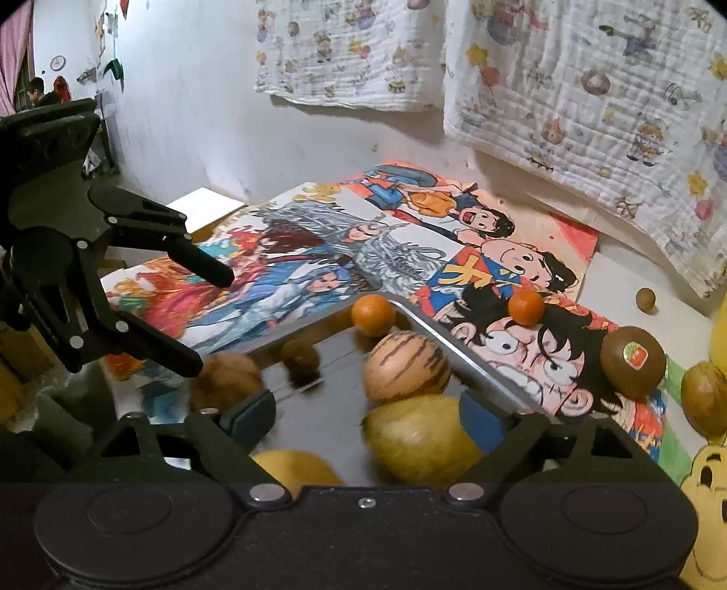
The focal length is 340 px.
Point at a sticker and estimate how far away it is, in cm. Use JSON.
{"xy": [634, 353], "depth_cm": 20.5}
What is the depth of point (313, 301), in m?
0.308
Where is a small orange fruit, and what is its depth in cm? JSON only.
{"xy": [372, 314], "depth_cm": 26.5}
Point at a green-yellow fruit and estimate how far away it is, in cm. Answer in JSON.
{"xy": [417, 437], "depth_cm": 16.0}
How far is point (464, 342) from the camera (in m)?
0.276
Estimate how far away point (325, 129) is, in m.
0.631
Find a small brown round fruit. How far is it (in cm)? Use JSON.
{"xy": [231, 377], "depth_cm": 19.4}
